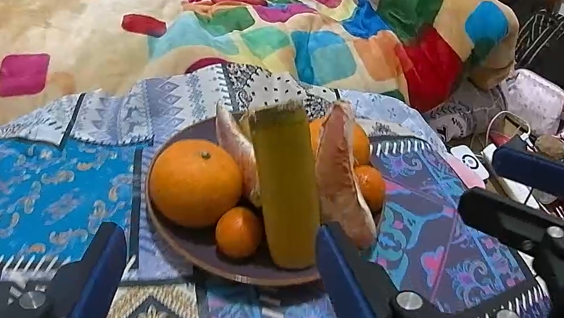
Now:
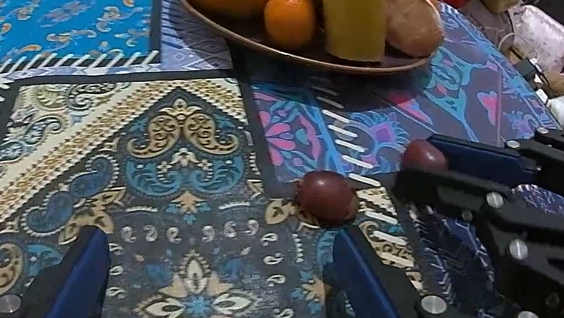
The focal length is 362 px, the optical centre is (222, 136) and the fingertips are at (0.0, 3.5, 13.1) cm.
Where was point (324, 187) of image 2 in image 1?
out of view
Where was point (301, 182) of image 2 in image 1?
out of view
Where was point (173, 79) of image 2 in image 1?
[147, 286]
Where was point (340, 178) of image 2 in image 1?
out of view
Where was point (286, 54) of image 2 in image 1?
[232, 268]
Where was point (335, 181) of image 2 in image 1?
out of view
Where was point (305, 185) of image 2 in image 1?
out of view
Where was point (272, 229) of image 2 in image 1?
out of view
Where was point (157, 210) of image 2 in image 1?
out of view
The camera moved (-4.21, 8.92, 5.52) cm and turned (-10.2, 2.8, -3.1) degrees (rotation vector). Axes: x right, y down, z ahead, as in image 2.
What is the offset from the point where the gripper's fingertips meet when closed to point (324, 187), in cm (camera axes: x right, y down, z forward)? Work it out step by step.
Same point in image 1: out of view, so can't triangulate
Depth by eye ~ 13.5 cm
Right of the camera = (x - centre x) * depth / focal length = (324 - 222) * 13.5 / 362 = 3.8 cm
Down from the camera = (y - centre y) * depth / focal length = (187 - 136) * 13.5 / 362 = 1.9 cm
From the fingertips = (right, down, depth) - fingertips = (3.8, 1.9, 13.5) - (0.0, 3.5, 13.1) = (3.8, -1.6, 0.4) cm
Between the fingers? maybe
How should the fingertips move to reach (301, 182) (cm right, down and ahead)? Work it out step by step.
Same point in image 1: out of view, so can't triangulate
Depth by eye ~ 14.1 cm
Right of the camera = (x - centre x) * depth / focal length = (301 - 222) * 14.1 / 362 = 3.1 cm
Down from the camera = (y - centre y) * depth / focal length = (182 - 136) * 14.1 / 362 = 1.8 cm
From the fingertips = (right, down, depth) - fingertips = (3.1, 1.8, 14.1) - (0.0, 3.5, 13.1) = (3.1, -1.7, 1.0) cm
Between the fingers? maybe
